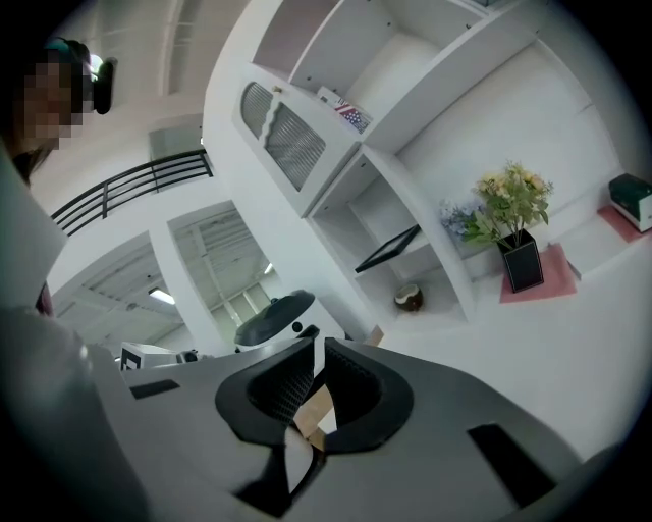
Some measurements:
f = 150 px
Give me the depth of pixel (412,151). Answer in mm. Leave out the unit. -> 399
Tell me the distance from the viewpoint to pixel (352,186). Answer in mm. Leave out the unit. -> 455
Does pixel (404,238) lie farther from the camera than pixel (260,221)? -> No.
